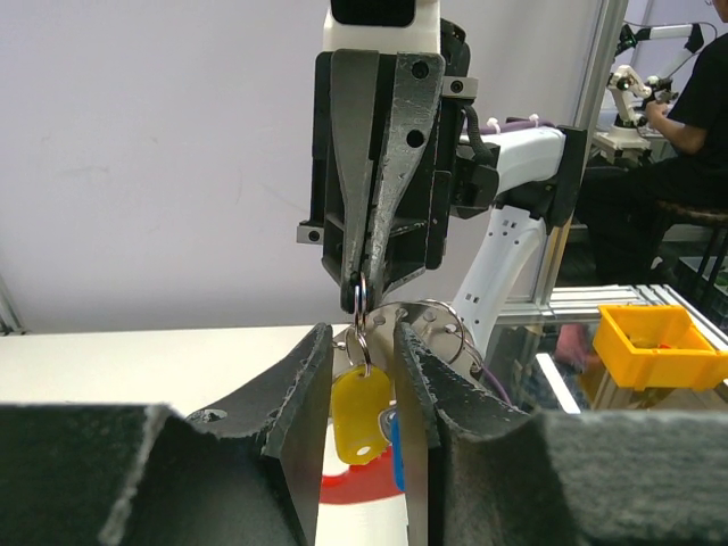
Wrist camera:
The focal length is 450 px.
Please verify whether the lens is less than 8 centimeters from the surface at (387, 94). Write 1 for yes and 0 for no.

0

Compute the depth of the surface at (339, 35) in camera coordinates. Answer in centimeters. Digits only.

20.1

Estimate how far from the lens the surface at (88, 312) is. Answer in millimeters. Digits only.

835

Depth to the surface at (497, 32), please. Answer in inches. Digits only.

24.3

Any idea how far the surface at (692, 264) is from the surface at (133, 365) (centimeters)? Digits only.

249.9

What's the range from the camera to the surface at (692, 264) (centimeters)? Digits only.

219.4

